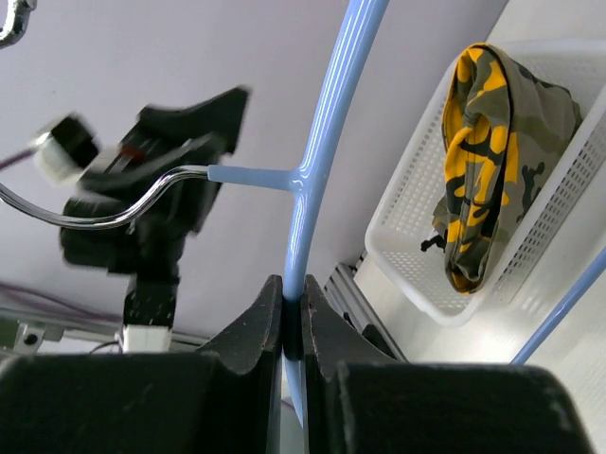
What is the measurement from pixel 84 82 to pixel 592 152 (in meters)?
0.716

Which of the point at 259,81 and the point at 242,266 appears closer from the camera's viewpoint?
the point at 259,81

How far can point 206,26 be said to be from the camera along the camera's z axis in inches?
23.81

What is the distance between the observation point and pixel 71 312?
2.514 ft

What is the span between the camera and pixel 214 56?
627 mm

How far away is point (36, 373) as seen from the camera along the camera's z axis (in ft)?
0.109

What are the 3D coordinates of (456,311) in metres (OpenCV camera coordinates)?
(0.182, 0.097, 0.437)

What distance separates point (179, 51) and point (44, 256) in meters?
0.461

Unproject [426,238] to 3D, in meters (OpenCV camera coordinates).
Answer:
(0.209, 0.015, 0.627)

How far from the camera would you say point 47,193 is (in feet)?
2.159

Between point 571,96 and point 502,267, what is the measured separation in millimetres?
219

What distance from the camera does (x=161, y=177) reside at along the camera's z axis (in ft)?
0.919

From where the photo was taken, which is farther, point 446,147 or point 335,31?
point 335,31

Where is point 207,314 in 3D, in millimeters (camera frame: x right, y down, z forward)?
(-219, 195, 854)

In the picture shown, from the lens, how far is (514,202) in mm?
360

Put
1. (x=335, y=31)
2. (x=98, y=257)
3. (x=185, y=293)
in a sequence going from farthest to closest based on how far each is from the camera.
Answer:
(x=185, y=293), (x=335, y=31), (x=98, y=257)

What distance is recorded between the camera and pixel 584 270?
16.02 inches

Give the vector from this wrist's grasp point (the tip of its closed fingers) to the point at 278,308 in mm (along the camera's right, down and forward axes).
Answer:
(-3, 2, -43)

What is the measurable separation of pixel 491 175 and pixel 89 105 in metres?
0.617

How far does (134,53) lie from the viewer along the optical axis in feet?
1.957

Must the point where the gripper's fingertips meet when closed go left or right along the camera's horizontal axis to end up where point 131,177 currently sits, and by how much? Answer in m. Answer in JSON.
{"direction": "left", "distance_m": 0.131}

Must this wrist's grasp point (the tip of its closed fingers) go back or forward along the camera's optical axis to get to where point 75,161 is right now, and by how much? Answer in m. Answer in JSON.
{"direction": "forward", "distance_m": 0.174}

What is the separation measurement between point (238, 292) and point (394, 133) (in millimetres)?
489

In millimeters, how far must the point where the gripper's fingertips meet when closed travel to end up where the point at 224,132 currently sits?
244

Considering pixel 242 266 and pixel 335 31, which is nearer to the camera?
pixel 335 31

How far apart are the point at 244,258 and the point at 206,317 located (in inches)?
6.83

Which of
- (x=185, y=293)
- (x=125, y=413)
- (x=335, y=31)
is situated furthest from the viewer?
(x=185, y=293)
